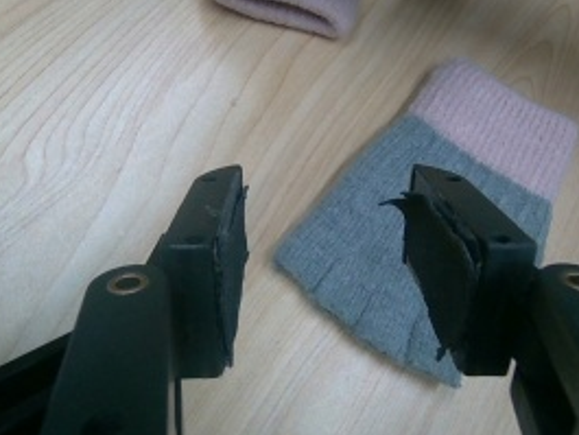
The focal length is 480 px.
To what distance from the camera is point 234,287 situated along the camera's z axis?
0.094 meters

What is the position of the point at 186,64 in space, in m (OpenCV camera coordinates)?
(-0.049, -0.074, 0.228)

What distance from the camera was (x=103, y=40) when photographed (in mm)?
223

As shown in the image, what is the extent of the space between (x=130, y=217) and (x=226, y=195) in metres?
0.113

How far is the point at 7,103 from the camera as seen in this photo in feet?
0.665

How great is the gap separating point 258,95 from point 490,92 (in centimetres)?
12.0

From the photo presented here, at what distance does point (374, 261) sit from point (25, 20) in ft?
0.634

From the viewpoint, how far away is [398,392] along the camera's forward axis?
0.195 m

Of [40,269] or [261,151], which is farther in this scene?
[261,151]

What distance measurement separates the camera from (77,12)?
225 millimetres

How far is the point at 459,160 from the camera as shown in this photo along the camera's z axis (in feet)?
0.737

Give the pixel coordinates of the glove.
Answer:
(394, 237)

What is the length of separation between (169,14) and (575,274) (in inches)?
8.73

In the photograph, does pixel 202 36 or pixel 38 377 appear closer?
pixel 38 377

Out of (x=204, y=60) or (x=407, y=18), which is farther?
(x=407, y=18)

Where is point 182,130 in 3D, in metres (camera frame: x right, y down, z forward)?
(-0.048, -0.040, 0.216)

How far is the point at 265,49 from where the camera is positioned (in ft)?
0.789

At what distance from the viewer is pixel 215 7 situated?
0.243 m
